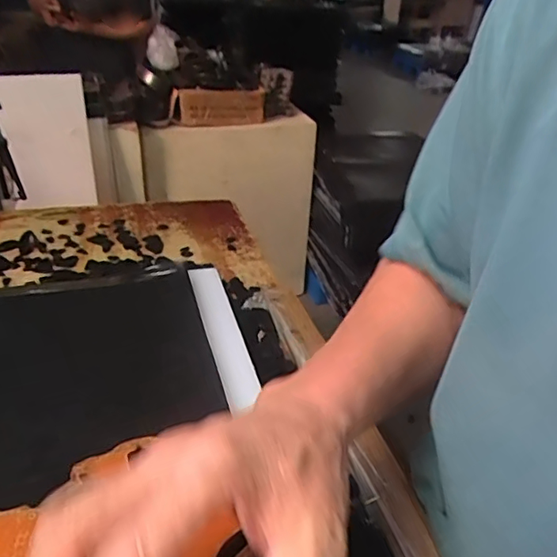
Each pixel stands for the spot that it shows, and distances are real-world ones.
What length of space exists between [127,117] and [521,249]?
4.899 ft

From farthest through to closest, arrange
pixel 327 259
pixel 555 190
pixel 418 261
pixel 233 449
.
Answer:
pixel 327 259 → pixel 418 261 → pixel 555 190 → pixel 233 449

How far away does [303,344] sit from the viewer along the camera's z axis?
521 millimetres

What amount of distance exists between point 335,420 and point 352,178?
1.552m

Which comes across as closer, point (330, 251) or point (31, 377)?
point (31, 377)

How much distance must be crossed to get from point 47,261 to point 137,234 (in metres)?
0.117

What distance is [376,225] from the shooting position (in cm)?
171.5

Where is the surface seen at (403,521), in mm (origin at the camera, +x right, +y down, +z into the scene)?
(84, 163, 364)

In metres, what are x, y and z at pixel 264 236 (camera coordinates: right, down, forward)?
(-0.047, -0.144, 1.849)

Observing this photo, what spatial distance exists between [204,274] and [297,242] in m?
1.386

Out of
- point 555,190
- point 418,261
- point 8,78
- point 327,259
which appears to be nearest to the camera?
point 555,190

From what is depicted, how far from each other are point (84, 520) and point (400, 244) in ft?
0.907

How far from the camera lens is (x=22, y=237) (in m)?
0.688

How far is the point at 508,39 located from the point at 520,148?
5.7 centimetres

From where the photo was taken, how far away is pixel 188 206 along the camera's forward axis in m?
0.802

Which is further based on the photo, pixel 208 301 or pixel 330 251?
pixel 330 251

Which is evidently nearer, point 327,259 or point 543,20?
point 543,20

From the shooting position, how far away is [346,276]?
1784 mm

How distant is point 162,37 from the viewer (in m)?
1.691

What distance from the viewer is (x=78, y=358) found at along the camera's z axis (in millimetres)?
595

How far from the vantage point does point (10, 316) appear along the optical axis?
548 mm

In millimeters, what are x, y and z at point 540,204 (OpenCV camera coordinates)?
(116, -33, 242)

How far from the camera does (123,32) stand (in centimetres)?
194.4
